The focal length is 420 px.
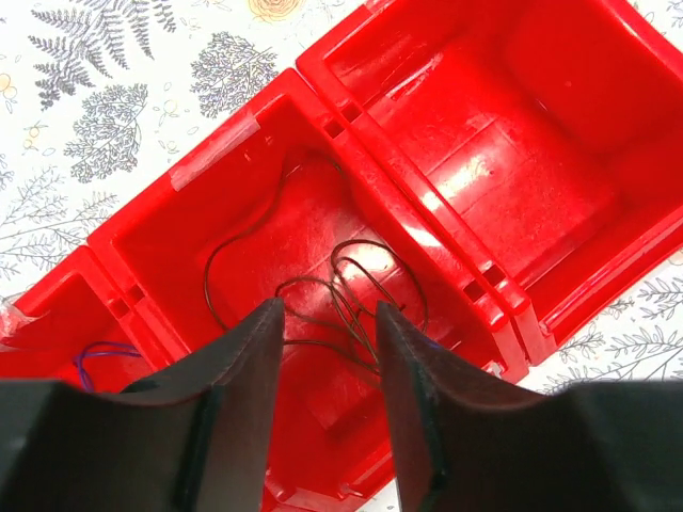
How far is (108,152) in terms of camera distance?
0.270m

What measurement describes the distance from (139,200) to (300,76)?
0.088 meters

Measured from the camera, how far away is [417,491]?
0.260ft

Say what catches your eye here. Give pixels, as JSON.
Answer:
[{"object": "thin dark wire", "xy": [368, 275]}]

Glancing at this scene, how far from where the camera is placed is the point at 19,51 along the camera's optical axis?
0.280 m

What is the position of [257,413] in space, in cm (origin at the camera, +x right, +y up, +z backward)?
(-1.9, -3.8, -10.3)

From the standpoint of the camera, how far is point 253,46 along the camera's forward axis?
0.264m

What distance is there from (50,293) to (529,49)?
0.860 ft

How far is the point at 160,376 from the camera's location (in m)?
0.080

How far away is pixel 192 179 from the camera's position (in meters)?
0.178

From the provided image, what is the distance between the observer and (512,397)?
6.8 cm

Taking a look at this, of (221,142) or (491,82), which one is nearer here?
(221,142)

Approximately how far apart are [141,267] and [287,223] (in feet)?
0.297

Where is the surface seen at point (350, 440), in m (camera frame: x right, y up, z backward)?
(0.010, -0.098, -0.227)

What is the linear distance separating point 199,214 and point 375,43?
117 millimetres

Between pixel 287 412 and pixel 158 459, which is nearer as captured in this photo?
pixel 158 459

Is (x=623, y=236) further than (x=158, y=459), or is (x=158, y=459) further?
(x=623, y=236)

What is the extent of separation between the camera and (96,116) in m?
0.272
